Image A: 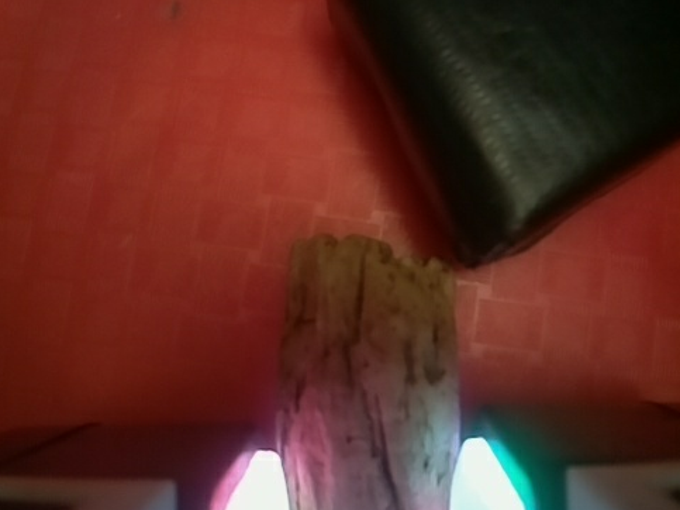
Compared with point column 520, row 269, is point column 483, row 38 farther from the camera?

no

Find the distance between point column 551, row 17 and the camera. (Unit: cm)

Roughly 6.2 centimetres.

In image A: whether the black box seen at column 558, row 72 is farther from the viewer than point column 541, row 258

no

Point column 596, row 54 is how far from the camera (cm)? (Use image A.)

The camera is 6.1 centimetres from point column 596, row 54.

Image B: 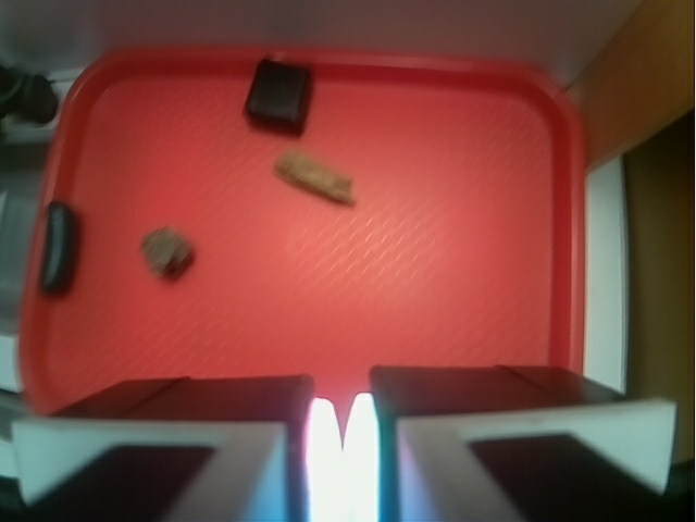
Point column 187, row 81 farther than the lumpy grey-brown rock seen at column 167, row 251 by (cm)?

Estimated 4.3 centimetres.

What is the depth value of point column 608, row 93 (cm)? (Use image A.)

Its depth is about 6.0 centimetres.

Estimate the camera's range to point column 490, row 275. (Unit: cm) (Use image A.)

Close to 8.4 centimetres.

